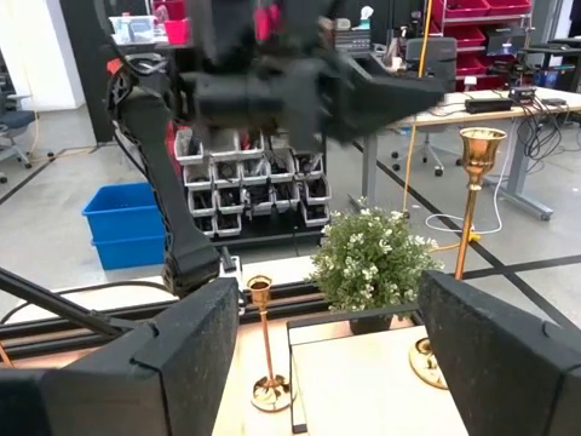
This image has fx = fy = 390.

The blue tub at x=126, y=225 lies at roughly 2.24 m from the camera.
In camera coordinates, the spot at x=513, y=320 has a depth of 0.07 m.
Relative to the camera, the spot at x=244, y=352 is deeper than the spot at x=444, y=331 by 0.55 m.
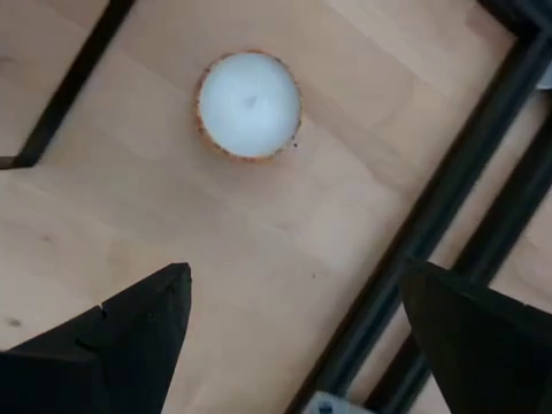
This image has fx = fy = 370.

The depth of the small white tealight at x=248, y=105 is 0.21 m.
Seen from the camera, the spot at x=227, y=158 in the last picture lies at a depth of 0.24 m.
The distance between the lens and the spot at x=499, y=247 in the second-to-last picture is 2.41 m.
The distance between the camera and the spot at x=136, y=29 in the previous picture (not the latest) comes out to 2.38 m.
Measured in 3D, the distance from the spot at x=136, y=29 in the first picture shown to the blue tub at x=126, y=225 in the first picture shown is 1.20 m.
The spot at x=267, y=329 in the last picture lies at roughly 0.27 m from the camera.
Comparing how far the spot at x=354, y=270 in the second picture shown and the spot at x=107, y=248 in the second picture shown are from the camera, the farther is the spot at x=354, y=270 in the second picture shown.
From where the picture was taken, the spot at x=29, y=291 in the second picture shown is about 0.23 m away.
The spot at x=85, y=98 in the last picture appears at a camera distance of 0.22 m.
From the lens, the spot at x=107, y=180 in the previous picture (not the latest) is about 3.69 m away.
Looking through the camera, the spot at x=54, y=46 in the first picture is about 4.88 m away.
